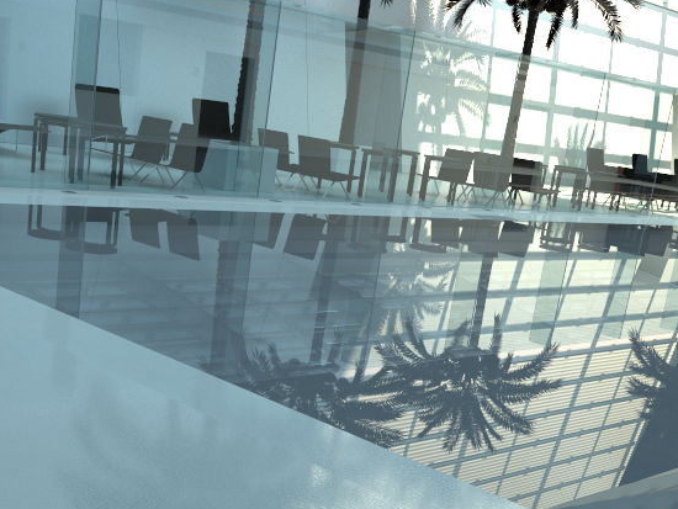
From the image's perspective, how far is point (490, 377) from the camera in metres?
6.68

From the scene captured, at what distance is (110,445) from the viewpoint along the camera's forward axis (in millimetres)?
4309

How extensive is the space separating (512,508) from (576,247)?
11.5 meters

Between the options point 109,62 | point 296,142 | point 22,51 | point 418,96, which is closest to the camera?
point 22,51

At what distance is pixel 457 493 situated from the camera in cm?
443

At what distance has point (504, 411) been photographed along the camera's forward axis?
593 cm

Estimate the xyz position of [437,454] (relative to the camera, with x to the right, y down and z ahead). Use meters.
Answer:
(0.46, 0.93, 4.97)

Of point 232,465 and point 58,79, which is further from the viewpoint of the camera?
point 58,79

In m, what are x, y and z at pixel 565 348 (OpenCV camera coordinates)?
(1.67, 0.70, 7.98)

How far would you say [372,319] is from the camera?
8012 millimetres

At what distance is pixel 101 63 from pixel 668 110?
14.1 meters

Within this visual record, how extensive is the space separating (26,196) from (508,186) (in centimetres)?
1007

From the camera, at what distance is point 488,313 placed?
8.99 meters

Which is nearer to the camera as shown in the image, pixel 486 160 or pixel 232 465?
pixel 232 465

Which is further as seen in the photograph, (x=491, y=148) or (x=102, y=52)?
(x=491, y=148)

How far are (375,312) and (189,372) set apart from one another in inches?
110

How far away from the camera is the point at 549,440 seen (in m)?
5.46

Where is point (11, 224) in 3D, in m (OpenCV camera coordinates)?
(-3.07, -0.27, 10.14)

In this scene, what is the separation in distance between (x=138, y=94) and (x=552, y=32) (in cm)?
1692

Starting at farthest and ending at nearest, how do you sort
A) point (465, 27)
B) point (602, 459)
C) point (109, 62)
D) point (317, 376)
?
point (465, 27) → point (109, 62) → point (317, 376) → point (602, 459)

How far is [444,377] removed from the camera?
6508mm

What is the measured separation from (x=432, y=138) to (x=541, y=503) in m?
13.9

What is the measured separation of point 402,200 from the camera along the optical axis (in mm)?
17826
